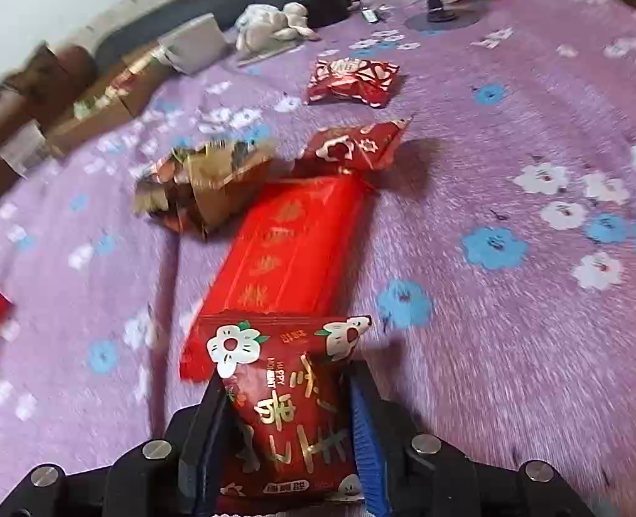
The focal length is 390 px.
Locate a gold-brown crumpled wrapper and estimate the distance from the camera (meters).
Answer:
(204, 183), 0.175 meters

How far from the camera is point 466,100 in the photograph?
217 mm

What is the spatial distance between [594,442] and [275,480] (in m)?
0.09

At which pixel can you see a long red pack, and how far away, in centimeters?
(292, 246), 15.6 centimeters

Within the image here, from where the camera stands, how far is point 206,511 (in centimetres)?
6.6

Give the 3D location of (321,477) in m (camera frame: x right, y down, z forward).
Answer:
(0.002, 0.058, 0.092)

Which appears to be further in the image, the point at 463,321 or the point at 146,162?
the point at 146,162

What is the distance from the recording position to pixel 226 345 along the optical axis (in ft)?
0.35

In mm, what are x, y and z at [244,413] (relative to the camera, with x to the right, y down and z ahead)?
(-19, 41, 96)

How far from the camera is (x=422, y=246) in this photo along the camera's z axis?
156mm

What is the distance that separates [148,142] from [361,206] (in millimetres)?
253

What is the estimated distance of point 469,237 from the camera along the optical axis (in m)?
0.15

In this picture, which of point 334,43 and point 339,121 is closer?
point 339,121

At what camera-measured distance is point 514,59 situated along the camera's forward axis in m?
0.23

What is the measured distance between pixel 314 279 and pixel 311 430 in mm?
61

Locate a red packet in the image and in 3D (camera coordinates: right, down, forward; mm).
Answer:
[289,409], at (-7, 40, 96)

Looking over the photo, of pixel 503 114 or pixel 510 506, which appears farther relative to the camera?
pixel 503 114

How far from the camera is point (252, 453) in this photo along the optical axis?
0.306 feet

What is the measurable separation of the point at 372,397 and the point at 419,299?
53 mm

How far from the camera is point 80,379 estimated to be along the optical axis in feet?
0.54
